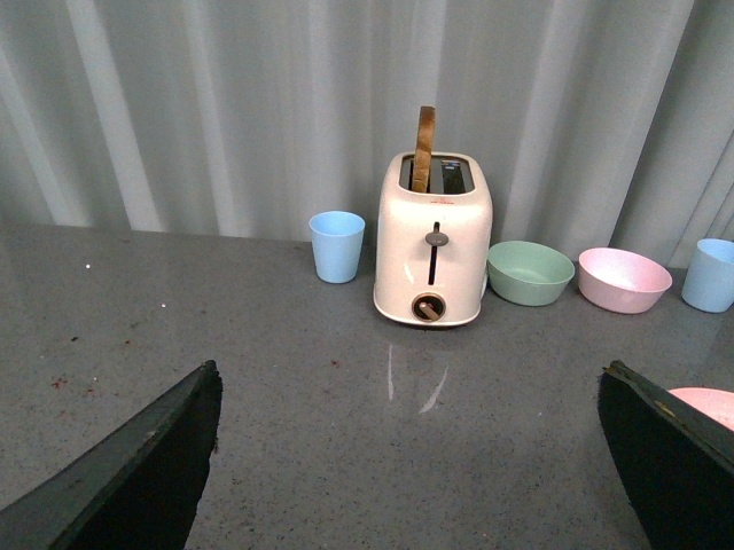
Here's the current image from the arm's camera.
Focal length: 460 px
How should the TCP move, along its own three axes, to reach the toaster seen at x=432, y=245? Right by 0.060 meters, down by 0.134 meters and forward by 0.349 meters
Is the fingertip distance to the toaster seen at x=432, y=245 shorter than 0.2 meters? Nope
